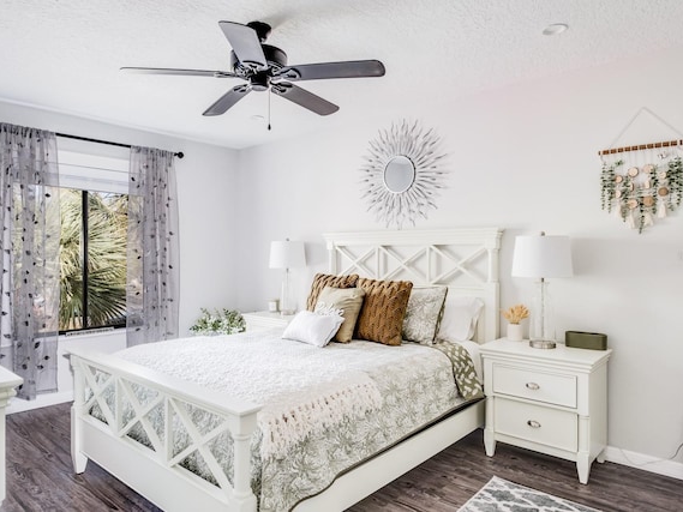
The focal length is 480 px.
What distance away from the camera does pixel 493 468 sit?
2990 millimetres

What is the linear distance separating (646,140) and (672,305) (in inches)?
40.6

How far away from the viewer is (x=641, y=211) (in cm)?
300

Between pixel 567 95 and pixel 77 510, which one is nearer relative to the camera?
pixel 77 510

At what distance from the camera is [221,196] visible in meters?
5.57

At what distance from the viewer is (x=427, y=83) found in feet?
11.5

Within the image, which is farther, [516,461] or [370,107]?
[370,107]

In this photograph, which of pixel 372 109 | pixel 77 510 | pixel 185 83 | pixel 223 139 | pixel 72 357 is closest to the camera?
pixel 77 510

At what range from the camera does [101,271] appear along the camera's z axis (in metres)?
4.87

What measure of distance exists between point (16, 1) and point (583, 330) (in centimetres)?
383

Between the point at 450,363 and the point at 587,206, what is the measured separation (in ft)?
4.62

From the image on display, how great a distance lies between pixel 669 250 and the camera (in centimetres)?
291

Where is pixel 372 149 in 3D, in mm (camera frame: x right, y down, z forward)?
(286, -979, 4368)

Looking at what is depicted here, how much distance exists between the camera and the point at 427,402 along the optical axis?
2.85 metres

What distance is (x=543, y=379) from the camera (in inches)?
115

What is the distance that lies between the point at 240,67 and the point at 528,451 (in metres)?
3.02

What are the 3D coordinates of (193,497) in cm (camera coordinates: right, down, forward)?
(-64, 105, 207)

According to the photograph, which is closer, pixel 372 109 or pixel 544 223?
pixel 544 223

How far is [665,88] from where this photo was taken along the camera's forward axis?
2.93 meters

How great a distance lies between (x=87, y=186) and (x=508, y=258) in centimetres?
383

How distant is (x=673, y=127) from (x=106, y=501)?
3.91m

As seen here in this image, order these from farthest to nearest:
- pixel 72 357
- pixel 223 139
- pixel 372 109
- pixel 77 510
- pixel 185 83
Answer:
pixel 223 139 → pixel 372 109 → pixel 185 83 → pixel 72 357 → pixel 77 510

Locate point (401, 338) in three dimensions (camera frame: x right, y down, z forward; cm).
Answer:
(43, 59, 342)
